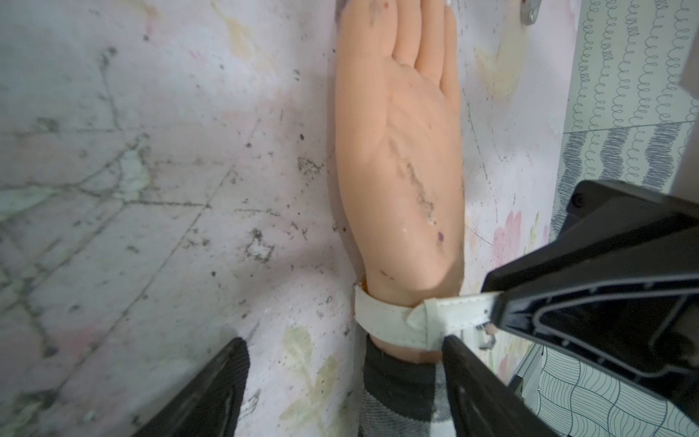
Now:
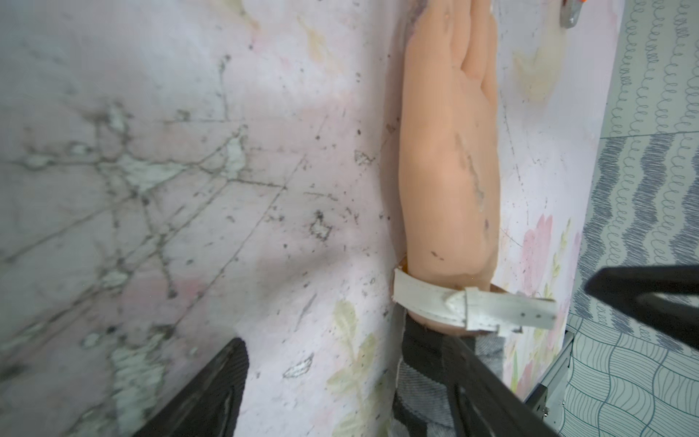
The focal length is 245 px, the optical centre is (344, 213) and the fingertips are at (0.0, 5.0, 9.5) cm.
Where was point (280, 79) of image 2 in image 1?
[191, 77]
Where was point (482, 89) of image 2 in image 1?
[440, 87]
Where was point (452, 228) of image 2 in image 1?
[399, 245]
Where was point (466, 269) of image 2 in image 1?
[421, 286]
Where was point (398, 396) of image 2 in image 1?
[360, 424]
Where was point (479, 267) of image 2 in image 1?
[435, 283]
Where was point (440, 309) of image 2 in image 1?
[399, 329]
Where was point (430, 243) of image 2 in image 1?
[378, 262]
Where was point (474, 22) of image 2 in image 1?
[425, 16]
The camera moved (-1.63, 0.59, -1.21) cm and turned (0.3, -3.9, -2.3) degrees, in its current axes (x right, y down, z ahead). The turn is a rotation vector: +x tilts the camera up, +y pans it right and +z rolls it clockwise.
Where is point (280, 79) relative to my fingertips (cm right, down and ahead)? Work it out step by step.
Same point in image 1: (191, 77)
Lens distortion: small
With the camera's turn undone = (191, 77) rotated by (-0.3, 3.9, 2.3) degrees = (219, 78)
Shift in x = 219 - 280 = -61 px
Pixels from centre = 219 - 344 = -125 px
Depth = (focal length * move right - pixels from centre * move ahead) / shift = (245 * (-1.63) - (-125) * (-1.21)) / (-61) = (-399.35 - 151.25) / (-61) = -550.6 / (-61) = 9.0 cm
Right of the camera: about -2.4 cm
Down from the camera: about -4.6 cm
From the fingertips = (right, down, depth) - fingertips = (-2.4, -4.6, 9.0) - (0.0, 5.0, 9.5) = (-2.4, -9.6, -0.5) cm
Would the fingertips close on that exact spot? no
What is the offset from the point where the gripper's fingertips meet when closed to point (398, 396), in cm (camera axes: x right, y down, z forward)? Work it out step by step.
Same point in image 1: (360, 424)
Lens distortion: small
With the camera's turn undone = (360, 424) rotated by (-0.3, 3.9, 2.3) degrees = (368, 428)
Shift in y = 428 - 396 = 32 px
Pixels from centre = 428 - 213 = 215 px
Depth = (focal length * move down - pixels from centre * move ahead) / shift = (245 * 0.59 - 215 * (-1.21)) / 32 = (144.55 - (-260.15)) / 32 = 404.7 / 32 = 12.6 cm
Right of the camera: about 2.8 cm
Down from the camera: about 8.8 cm
From the fingertips = (right, down, depth) - fingertips = (2.8, 8.8, 12.6) - (0.0, 5.0, 9.5) = (2.8, 3.8, 3.1) cm
Would the fingertips close on that exact spot? no
